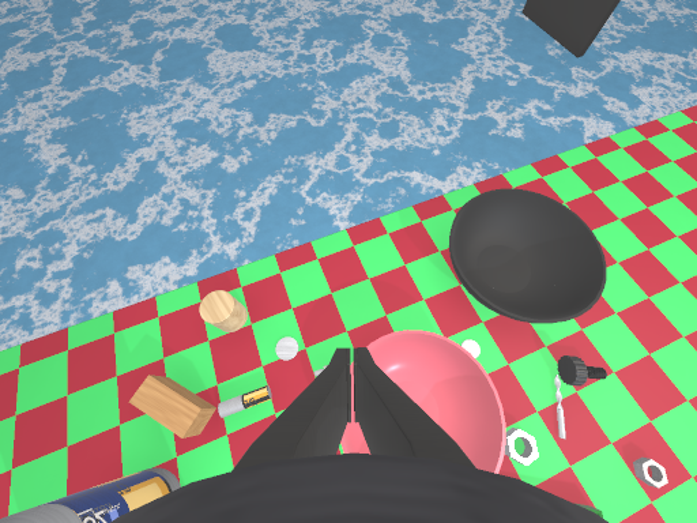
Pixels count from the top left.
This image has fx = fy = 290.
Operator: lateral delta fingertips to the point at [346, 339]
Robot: Left: 0.5 cm.
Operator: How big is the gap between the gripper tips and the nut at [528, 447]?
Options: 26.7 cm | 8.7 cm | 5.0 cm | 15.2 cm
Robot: 26.7 cm
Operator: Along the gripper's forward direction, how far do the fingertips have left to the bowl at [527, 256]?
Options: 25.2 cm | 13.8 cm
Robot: 25.2 cm
